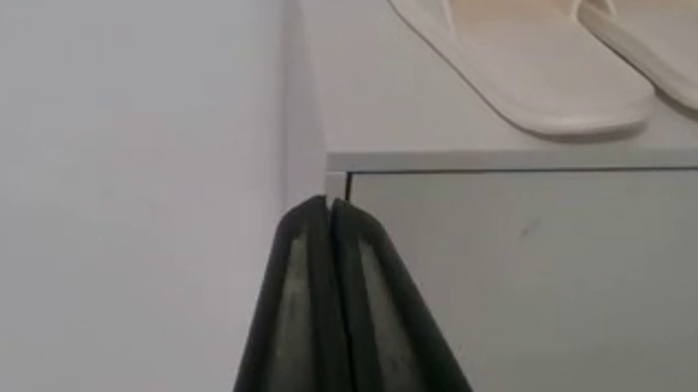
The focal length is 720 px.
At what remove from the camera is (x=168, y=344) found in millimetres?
621

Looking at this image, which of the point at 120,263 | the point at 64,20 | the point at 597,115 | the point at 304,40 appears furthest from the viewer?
the point at 120,263

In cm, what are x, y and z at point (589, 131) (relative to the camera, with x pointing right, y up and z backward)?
(8.2, 2.2, -26.3)

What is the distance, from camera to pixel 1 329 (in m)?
0.587

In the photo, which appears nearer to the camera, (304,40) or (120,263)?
(304,40)

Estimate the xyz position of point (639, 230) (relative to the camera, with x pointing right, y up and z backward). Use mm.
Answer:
(111, -14, -292)

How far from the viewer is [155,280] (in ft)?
1.897

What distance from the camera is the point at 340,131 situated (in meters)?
0.259

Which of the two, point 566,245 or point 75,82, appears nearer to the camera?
point 566,245

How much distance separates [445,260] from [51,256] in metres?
0.386

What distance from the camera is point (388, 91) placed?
0.937ft

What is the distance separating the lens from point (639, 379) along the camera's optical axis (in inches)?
13.80

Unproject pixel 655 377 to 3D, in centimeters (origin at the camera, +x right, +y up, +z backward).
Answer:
(14.3, -8.7, -35.1)

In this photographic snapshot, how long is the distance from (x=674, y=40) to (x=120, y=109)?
0.344 meters

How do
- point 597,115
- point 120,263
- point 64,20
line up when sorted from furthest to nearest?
point 120,263 → point 64,20 → point 597,115

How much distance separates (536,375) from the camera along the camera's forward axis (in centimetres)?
33.6

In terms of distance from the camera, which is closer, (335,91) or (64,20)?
(335,91)

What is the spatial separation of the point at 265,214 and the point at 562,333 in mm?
287

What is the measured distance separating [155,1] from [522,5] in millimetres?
242

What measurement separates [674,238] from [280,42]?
0.921ft

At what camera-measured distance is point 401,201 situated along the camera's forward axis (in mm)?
263

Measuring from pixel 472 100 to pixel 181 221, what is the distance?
325 millimetres

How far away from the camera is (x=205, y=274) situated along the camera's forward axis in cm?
57.9
